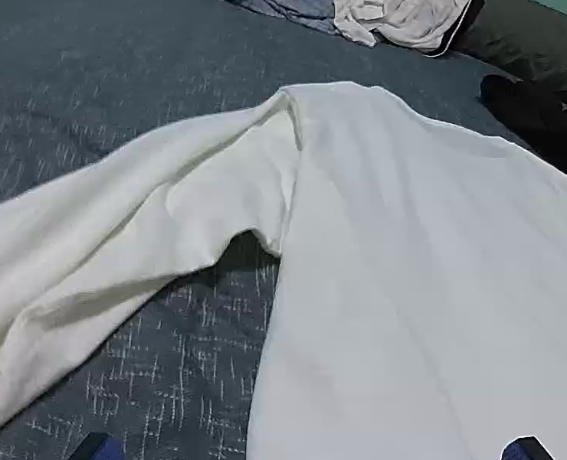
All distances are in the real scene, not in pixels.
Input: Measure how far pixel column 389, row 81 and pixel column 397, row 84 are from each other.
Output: approx. 0.011 meters
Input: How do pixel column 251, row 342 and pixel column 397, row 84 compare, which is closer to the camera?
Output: pixel column 251, row 342
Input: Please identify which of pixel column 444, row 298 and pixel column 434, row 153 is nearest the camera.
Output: pixel column 444, row 298
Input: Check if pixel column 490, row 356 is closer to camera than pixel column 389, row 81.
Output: yes
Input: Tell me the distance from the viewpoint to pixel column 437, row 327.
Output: approx. 0.244 meters
